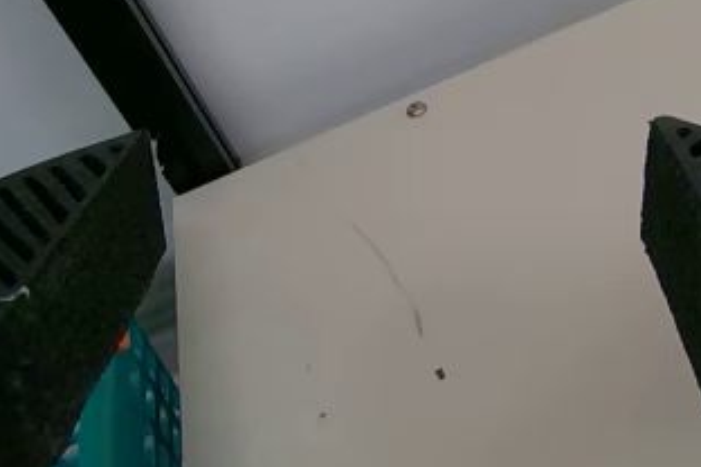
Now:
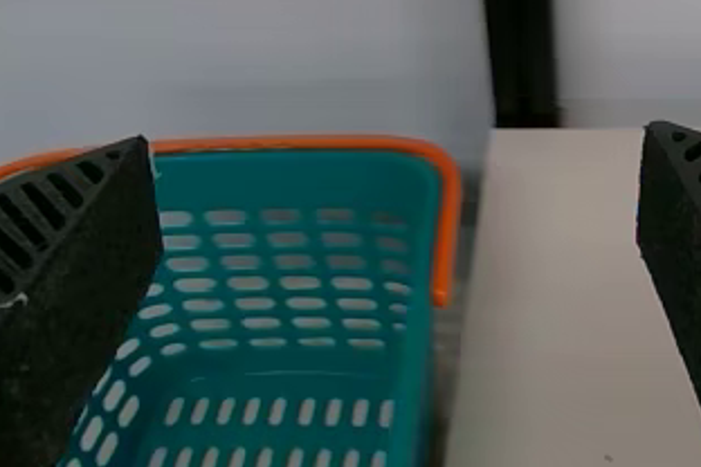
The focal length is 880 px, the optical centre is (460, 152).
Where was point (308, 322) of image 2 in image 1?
hidden
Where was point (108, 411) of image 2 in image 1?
out of view
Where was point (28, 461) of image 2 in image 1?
on the gripper
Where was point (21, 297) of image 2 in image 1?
on the gripper
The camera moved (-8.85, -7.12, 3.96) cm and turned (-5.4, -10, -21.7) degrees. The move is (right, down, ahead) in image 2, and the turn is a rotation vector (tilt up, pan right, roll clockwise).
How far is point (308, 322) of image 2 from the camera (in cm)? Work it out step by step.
Same point in image 1: hidden, so can't triangulate
Depth by eye ≈ 48.8 cm
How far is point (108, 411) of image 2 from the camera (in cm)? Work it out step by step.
Same point in image 1: out of view, so can't triangulate
Depth by eye ≈ 46.1 cm
